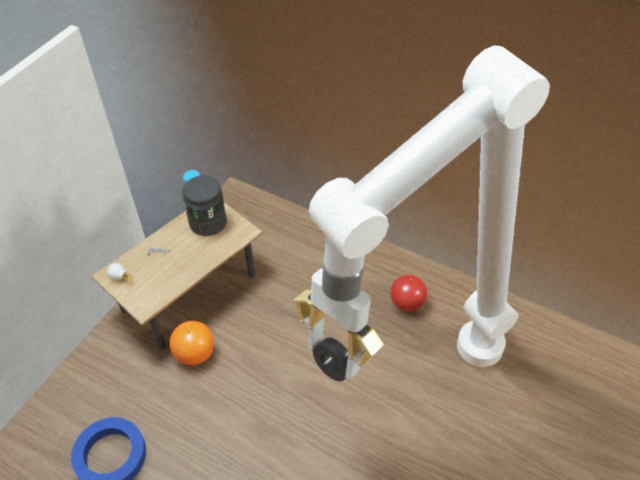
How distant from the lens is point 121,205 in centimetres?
184.4

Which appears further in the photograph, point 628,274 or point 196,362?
point 628,274

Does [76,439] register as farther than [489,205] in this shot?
Yes

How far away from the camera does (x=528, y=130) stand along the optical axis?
256.4 centimetres

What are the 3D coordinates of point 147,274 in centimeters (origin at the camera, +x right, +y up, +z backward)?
(-30.2, -6.0, -122.9)

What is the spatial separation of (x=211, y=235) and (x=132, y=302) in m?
0.19

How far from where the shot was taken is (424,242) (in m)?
2.23

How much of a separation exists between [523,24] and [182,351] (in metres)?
2.38

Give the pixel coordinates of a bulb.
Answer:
[118, 272]

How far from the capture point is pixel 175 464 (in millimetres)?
1133

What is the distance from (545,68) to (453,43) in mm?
386

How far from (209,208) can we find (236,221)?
9.3cm

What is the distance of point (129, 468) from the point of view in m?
1.10

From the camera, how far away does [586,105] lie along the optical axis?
264.9 centimetres

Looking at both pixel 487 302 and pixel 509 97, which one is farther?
pixel 487 302

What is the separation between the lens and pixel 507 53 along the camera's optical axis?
0.74 m

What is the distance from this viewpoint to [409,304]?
1.28 metres

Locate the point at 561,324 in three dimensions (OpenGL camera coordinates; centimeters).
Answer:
(44.5, -15.6, -129.4)
